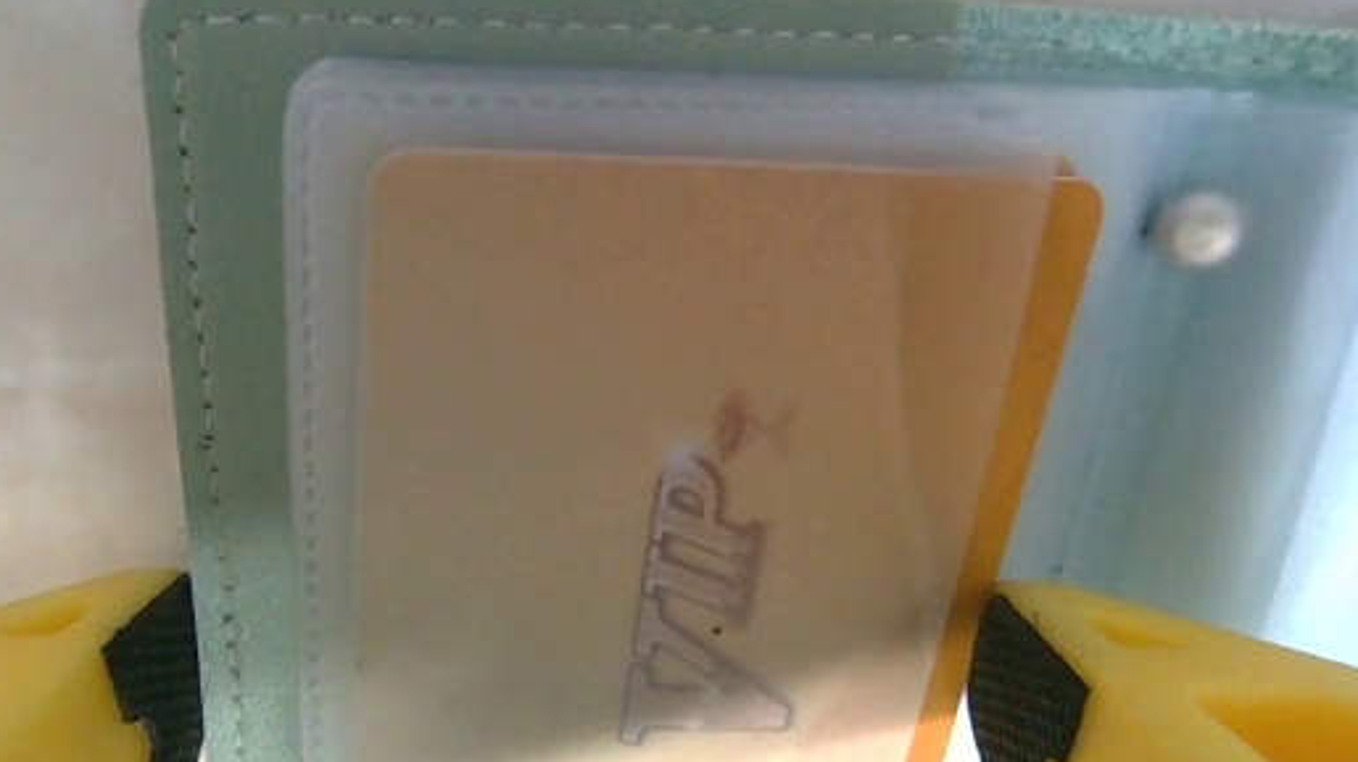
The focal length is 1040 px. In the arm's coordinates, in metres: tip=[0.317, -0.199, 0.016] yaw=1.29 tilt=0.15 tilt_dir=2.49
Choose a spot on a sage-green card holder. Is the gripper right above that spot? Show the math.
Sage-green card holder: at (191, 293)
Where the gripper would land: (590, 627)
Offset right in the image ~ -0.032 m
Offset up in the image ~ 0.032 m
Image right, in the arm's axes = (cos(yaw), sin(yaw)) = (cos(1.29), sin(1.29)) = (0.277, 0.961)
Image up, in the arm's axes = (-sin(yaw), cos(yaw)) = (-0.961, 0.277)
Move = offset right * image right + offset up * image up = -0.032 * (0.277, 0.961) + 0.032 * (-0.961, 0.277) = (-0.040, -0.022) m
New position = tip + move = (0.317, -0.199) + (-0.040, -0.022) = (0.277, -0.221) m
Distance to move = sqrt((-0.040)**2 + (-0.022)**2) = 0.046 m
Lined up (within 0.02 m)? 0.046 >= 0.02, so no
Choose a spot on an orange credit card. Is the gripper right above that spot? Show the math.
Orange credit card: at (599, 402)
Where the gripper would land: (590, 627)
Offset right in the image ~ 0.000 m
Offset up in the image ~ 0.027 m
Image right, in the arm's axes = (cos(yaw), sin(yaw)) = (cos(1.29), sin(1.29)) = (0.277, 0.961)
Image up, in the arm's axes = (-sin(yaw), cos(yaw)) = (-0.961, 0.277)
Move = offset right * image right + offset up * image up = 0.000 * (0.277, 0.961) + 0.027 * (-0.961, 0.277) = (-0.026, 0.007) m
New position = tip + move = (0.317, -0.199) + (-0.026, 0.007) = (0.291, -0.192) m
Distance to move = sqrt((-0.026)**2 + 0.007**2) = 0.027 m
Lined up (within 0.02 m)? 0.027 >= 0.02, so no
